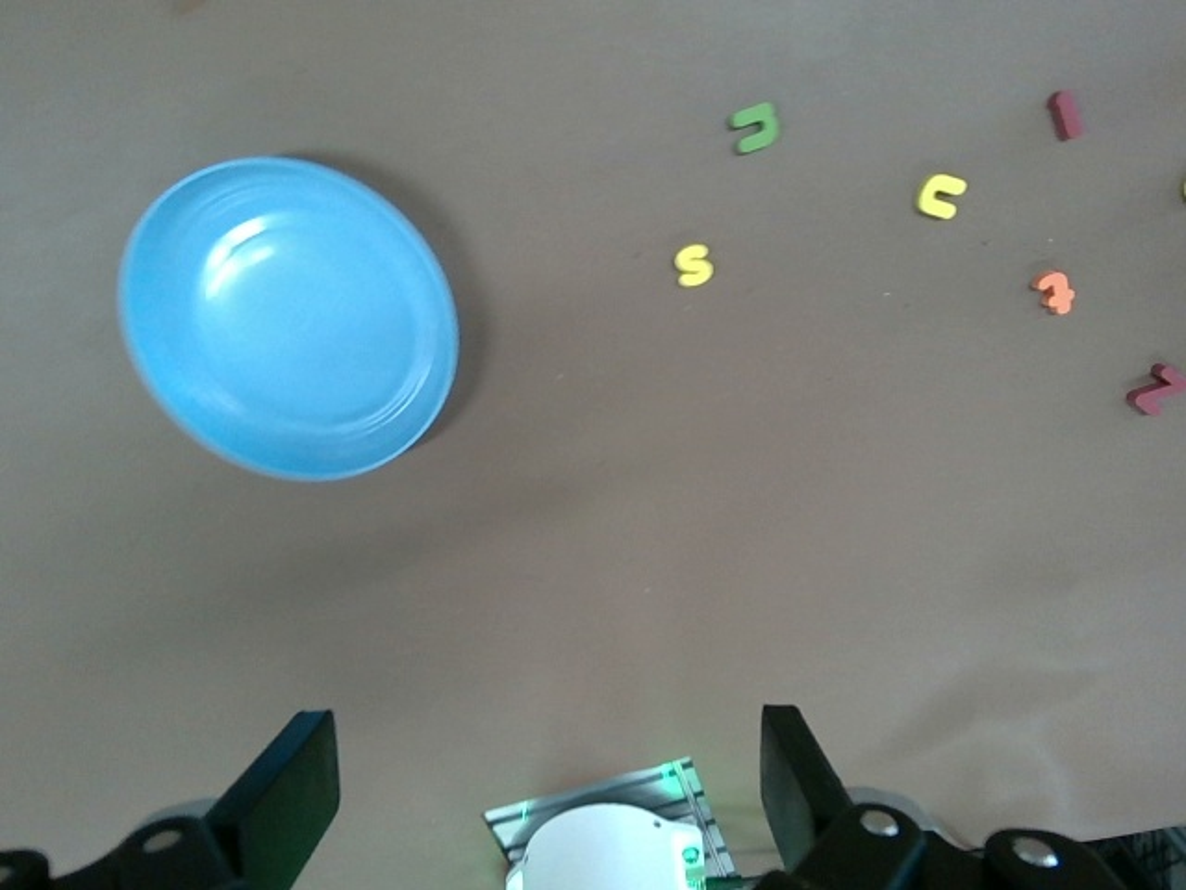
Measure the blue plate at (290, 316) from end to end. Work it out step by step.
True size: about 19.7 cm
Endpoints: (123, 318), (454, 318)
Apparent size = 454 - 123 = 331 px
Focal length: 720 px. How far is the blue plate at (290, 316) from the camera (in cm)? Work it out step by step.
Distance from the camera = focal length * true size / apparent size = 720 * 19.7 / 331 = 42.9 cm
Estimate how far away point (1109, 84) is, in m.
0.419
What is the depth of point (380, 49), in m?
0.398
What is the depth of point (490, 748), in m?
0.614
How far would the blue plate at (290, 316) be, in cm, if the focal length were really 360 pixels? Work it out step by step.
Distance from the camera = focal length * true size / apparent size = 360 * 19.7 / 331 = 21.4 cm
